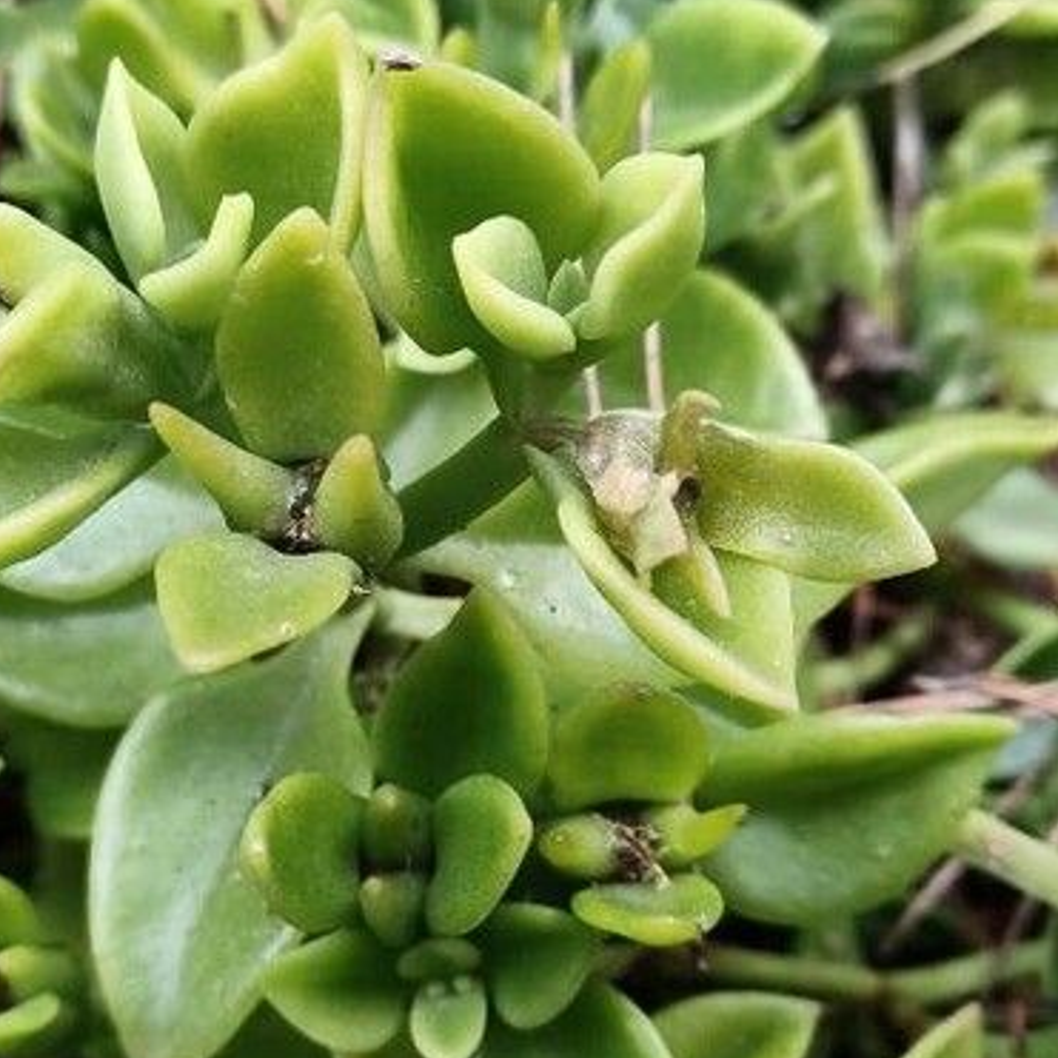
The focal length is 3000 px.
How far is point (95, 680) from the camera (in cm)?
18.8
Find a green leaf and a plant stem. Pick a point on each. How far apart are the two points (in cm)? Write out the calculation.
Green leaf: at (192, 845), depth ~ 18.0 cm
Plant stem: at (874, 979), depth ~ 19.7 cm
Gap in the image plane ~ 4.5 cm
Depth gap = 19.7 - 18.0 = 1.7 cm
Total distance = sqrt(gap in the image plane**2 + depth gap**2) = sqrt(4.5**2 + 1.7**2) = 4.8 cm
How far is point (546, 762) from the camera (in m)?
0.178
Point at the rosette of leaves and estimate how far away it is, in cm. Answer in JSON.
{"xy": [420, 868], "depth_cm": 17.8}
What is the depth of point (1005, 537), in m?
0.219
